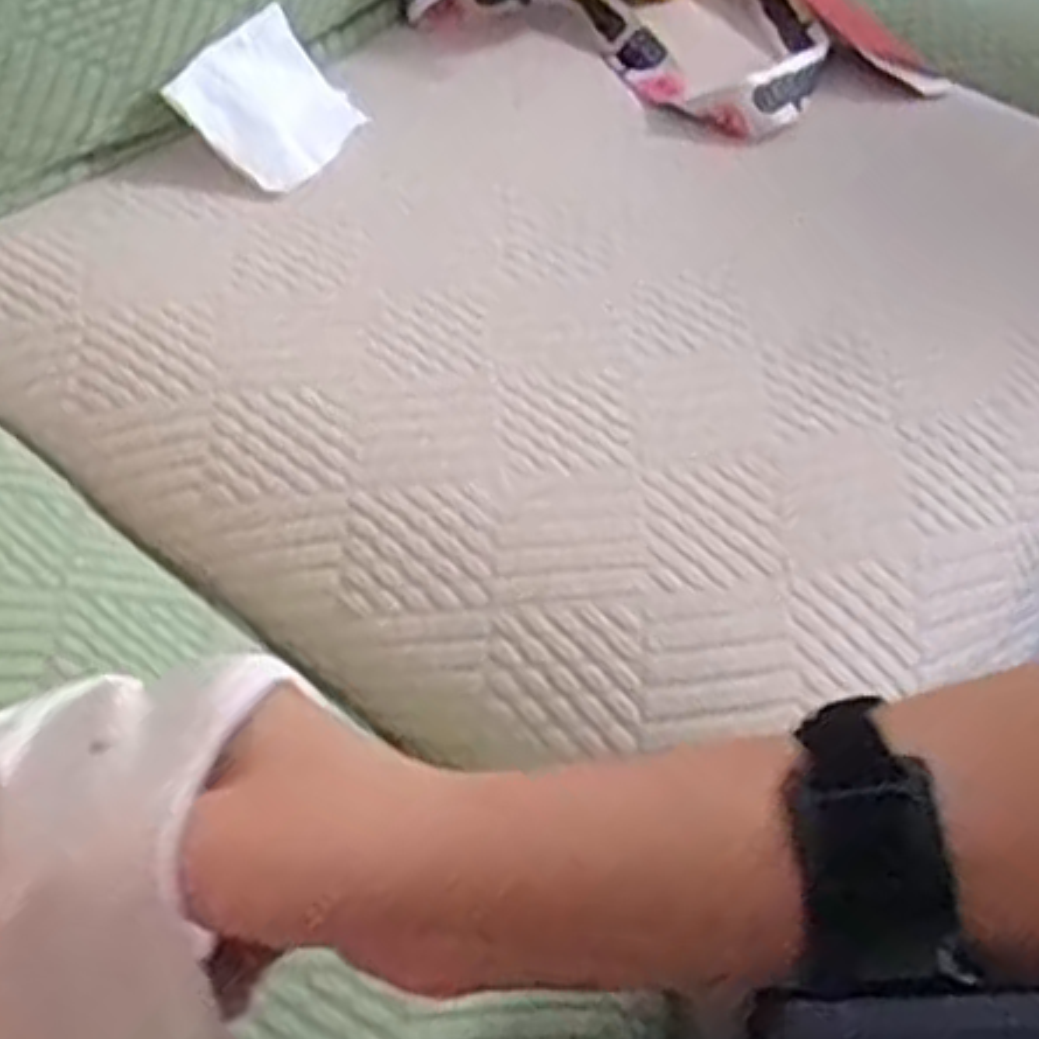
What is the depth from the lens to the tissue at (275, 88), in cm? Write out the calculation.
Edges: (213, 43), (317, 176)
Physical size parallel to the image plane ≈ 9.4 cm
Apparent size = √((317 - 213)² + (176 - 43)²) = 169 px
Focal length ≈ 1430 px
Distance from the camera = focal length × physical size / apparent size = 1430 × 9.4 / 169 = 79.5 cm
